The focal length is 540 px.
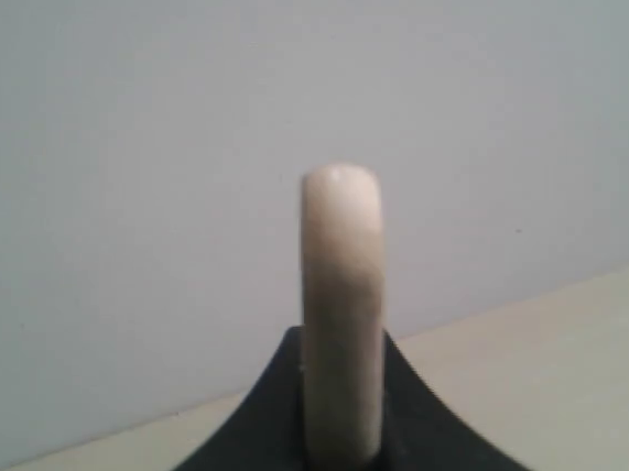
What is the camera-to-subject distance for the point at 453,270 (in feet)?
1.46

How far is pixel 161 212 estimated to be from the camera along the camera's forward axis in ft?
1.13

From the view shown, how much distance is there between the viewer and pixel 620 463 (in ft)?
1.19

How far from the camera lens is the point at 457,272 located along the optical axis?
1.471 feet

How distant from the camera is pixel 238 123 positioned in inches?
12.76

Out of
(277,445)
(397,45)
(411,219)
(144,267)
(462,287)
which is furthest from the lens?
(462,287)

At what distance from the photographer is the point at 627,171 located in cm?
43.7

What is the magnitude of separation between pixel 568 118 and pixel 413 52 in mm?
142

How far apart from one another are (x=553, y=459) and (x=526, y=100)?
24.4 centimetres

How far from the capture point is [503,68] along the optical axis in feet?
1.15

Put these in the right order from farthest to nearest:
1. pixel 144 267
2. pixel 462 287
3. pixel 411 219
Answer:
pixel 462 287
pixel 411 219
pixel 144 267

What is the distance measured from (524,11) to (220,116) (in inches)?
7.73

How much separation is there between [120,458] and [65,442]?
0.04 m

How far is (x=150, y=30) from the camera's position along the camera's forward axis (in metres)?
0.28

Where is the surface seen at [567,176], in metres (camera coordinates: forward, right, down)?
(0.422, 0.198, -0.046)

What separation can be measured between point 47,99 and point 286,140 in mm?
133

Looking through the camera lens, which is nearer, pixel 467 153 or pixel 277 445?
pixel 277 445

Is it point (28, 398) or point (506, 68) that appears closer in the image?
point (506, 68)

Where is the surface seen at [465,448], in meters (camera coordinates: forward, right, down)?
(0.073, 0.020, 0.028)

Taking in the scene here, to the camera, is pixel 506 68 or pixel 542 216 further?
pixel 542 216

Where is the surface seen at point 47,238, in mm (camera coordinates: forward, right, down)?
(334, -160, 1)

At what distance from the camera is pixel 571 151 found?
1.338 feet

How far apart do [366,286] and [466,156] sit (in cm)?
33.5
